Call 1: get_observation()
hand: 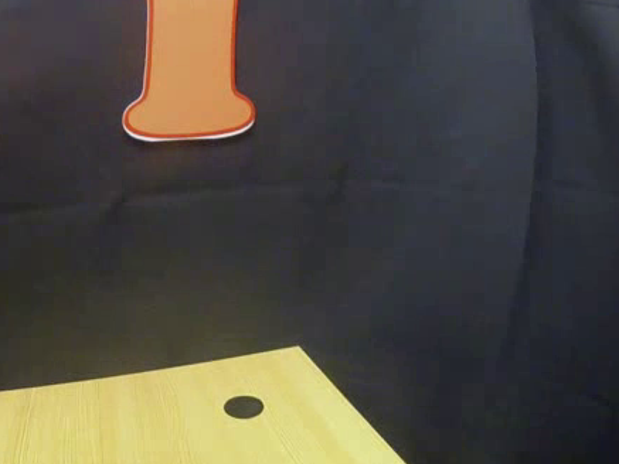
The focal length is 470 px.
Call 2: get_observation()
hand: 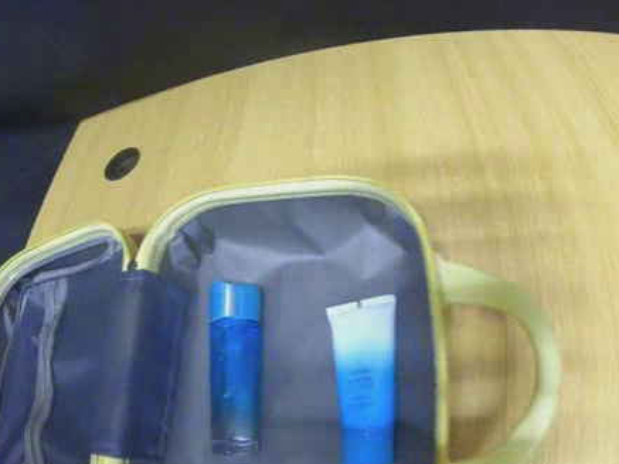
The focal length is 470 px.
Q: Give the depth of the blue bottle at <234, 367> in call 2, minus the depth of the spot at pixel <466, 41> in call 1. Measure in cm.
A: -31.5 cm
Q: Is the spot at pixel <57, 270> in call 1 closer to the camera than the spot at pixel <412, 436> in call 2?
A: no
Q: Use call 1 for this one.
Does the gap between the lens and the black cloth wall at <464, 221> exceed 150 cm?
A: no
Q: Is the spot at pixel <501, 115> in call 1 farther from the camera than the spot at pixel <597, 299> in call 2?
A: yes
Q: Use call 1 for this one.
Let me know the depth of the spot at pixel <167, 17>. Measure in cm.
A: 46.7 cm
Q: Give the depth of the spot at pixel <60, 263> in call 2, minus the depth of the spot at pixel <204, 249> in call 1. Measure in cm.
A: -21.0 cm
